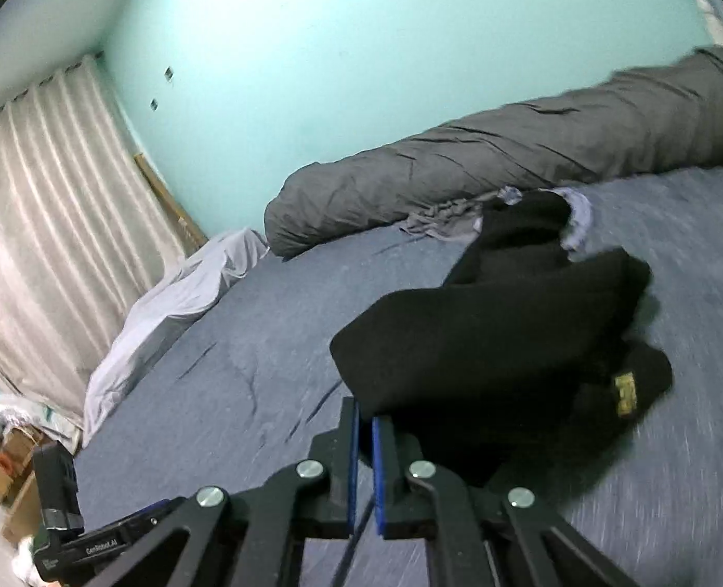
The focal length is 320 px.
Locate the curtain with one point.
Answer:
[36,218]

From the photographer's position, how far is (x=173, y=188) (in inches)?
65.81

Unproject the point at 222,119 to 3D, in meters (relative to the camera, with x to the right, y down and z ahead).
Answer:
(-0.639, -0.828, 1.229)

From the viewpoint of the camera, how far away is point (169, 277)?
145.9 cm

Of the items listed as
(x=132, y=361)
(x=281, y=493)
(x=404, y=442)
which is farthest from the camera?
(x=132, y=361)

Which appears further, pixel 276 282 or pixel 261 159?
pixel 261 159

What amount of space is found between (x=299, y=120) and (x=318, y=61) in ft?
0.864

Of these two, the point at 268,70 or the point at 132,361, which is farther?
the point at 268,70

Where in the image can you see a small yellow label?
[625,387]

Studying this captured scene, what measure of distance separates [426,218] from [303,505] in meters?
0.681

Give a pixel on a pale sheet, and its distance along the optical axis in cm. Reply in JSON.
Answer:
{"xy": [171, 312], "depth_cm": 101.4}

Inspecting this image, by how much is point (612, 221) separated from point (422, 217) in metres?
0.413

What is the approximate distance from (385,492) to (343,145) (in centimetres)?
119.2

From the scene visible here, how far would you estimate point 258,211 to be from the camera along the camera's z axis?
1502 mm

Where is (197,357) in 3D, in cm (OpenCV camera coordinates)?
(-44.2, 16.2, 76.3)

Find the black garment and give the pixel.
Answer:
(509,354)

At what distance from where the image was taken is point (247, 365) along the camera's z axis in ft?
1.916

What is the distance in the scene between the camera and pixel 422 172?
73.7 centimetres

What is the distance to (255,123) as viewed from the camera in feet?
3.884

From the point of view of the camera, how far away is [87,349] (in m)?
1.173

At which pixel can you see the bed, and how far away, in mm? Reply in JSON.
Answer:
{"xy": [218, 364], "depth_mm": 658}

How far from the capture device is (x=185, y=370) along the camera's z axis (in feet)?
2.392
